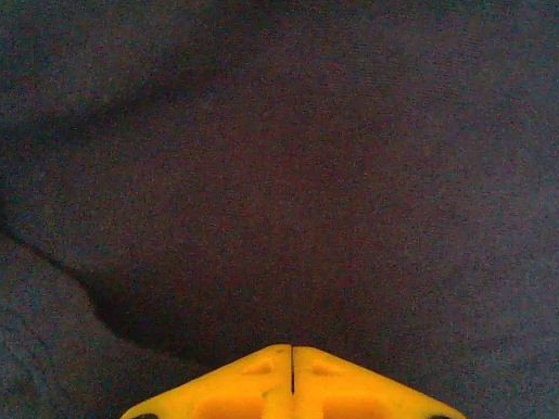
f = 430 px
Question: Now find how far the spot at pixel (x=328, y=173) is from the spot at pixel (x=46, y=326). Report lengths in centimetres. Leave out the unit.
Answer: 7.4

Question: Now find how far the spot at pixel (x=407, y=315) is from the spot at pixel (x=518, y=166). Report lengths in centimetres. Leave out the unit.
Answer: 4.3

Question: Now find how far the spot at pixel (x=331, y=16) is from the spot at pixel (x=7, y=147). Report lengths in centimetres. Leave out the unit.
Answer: 8.8

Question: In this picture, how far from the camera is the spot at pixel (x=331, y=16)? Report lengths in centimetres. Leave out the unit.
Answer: 10.4

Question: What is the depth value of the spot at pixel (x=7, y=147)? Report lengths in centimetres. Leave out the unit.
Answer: 11.0

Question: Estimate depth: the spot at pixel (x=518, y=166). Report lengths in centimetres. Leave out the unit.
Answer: 9.8

